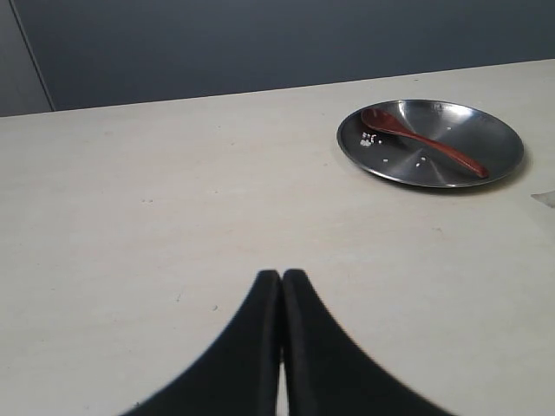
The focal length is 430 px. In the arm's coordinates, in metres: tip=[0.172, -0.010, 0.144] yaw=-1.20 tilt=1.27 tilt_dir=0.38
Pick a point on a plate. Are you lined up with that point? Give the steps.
Plate: at (495, 138)
Going straight down, the gripper lands: below the picture
Offset right in the picture: about 0.242 m
Offset up in the picture: about 0.343 m
Picture right, in the arm's axes = (cos(yaw), sin(yaw)) = (cos(-1.20), sin(-1.20)) = (0.362, -0.932)
Picture up, in the arm's axes = (-sin(yaw), cos(yaw)) = (0.932, 0.362)
Move = offset right * picture right + offset up * picture up = 0.242 * (0.362, -0.932) + 0.343 * (0.932, 0.362) = (0.407, -0.101) m
New position = tip + move = (0.172, -0.010) + (0.407, -0.101) = (0.579, -0.111) m
Distance to move = sqrt(0.407^2 + (-0.101)^2) = 0.419 m
Lined up (within 0.02 m)? 0.419 >= 0.02, so no
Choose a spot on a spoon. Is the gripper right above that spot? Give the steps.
Spoon: at (451, 153)
Going straight down, the gripper lands: below the picture
Offset right in the picture: about 0.181 m
Offset up in the picture: about 0.309 m
Picture right, in the arm's axes = (cos(yaw), sin(yaw)) = (cos(-1.20), sin(-1.20)) = (0.362, -0.932)
Picture up, in the arm's axes = (-sin(yaw), cos(yaw)) = (0.932, 0.362)
Move = offset right * picture right + offset up * picture up = 0.181 * (0.362, -0.932) + 0.309 * (0.932, 0.362) = (0.354, -0.057) m
New position = tip + move = (0.172, -0.010) + (0.354, -0.057) = (0.526, -0.067) m
Distance to move = sqrt(0.354^2 + (-0.057)^2) = 0.359 m
Lined up (within 0.02 m)? 0.359 >= 0.02, so no
